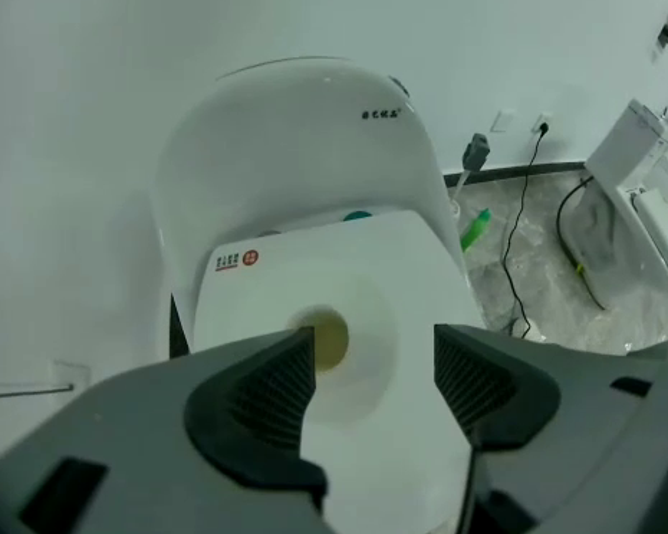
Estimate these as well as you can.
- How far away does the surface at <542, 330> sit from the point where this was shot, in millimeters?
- 549mm
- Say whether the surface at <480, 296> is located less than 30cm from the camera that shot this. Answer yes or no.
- no
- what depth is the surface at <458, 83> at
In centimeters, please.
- 39.1cm
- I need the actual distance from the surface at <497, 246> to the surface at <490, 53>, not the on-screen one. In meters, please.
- 0.643m
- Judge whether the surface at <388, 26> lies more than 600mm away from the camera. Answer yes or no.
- no
